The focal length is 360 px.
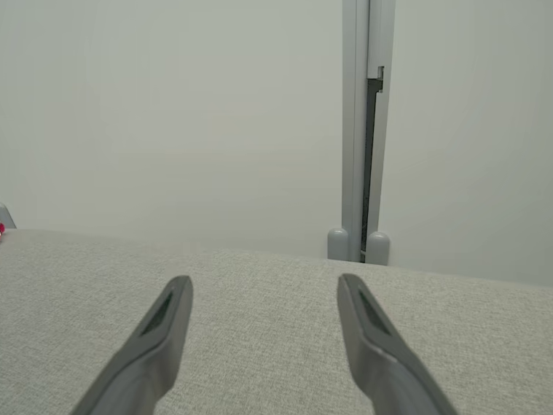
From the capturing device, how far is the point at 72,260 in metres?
0.379

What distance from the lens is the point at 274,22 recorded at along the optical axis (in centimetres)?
58.7

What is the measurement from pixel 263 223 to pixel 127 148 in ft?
1.106

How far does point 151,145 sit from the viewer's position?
75.2 cm

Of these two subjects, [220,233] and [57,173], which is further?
[57,173]

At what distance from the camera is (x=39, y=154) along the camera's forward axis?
2.878 feet

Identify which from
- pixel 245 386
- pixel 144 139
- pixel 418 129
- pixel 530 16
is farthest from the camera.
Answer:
pixel 144 139

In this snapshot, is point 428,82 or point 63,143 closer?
point 428,82

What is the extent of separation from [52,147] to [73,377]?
0.804 metres

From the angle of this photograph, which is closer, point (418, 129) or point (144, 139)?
point (418, 129)

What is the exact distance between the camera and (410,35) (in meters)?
0.533

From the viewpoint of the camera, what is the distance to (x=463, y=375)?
19.9 centimetres

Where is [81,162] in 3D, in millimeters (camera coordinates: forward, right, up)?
(839, -461, 106)

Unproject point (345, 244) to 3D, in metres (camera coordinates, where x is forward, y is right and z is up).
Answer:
(0.683, 0.129, -0.071)

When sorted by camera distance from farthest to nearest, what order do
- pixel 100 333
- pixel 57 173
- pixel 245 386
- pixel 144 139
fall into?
pixel 57 173
pixel 144 139
pixel 100 333
pixel 245 386

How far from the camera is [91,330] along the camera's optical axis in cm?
25.0

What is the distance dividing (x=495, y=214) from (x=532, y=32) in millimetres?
251

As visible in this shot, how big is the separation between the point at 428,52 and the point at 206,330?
48.9 centimetres

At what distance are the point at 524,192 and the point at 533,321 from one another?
374 mm

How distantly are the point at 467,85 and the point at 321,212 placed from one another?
295mm

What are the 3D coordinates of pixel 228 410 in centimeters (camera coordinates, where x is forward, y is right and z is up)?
(18.1, -2.6, -10.9)

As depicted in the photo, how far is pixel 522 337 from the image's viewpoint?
0.230 m

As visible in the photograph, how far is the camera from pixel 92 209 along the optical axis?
89.2cm
